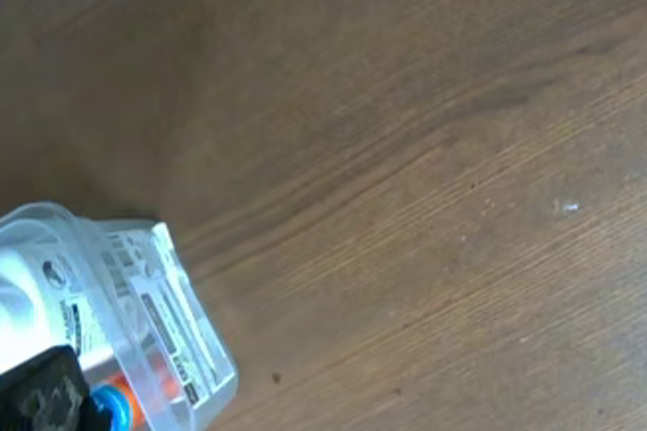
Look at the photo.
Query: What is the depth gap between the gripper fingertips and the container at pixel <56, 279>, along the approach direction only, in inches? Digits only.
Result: 6.1
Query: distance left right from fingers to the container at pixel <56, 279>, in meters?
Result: left 0.146
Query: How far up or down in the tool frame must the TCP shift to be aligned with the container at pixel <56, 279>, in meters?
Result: down 0.095
